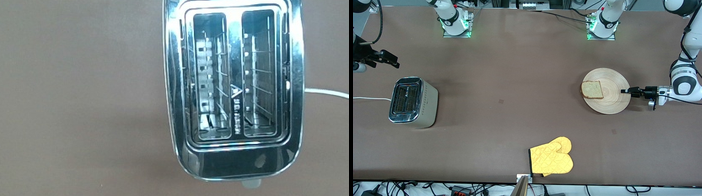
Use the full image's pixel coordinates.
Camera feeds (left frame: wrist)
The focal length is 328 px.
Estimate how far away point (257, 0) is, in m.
0.346
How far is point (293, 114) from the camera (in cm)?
37.1
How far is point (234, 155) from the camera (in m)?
0.373
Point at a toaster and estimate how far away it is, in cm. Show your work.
Position in the image: (234, 71)
Edge pixels: (165, 75), (303, 69)
Size in pixels = √((303 - 165)² + (75 - 69)²) = 138 px
Actual size ≈ 15.3 cm
Distance = focal length · actual size / size in pixels = 328 · 15.3 / 138 = 36.4 cm
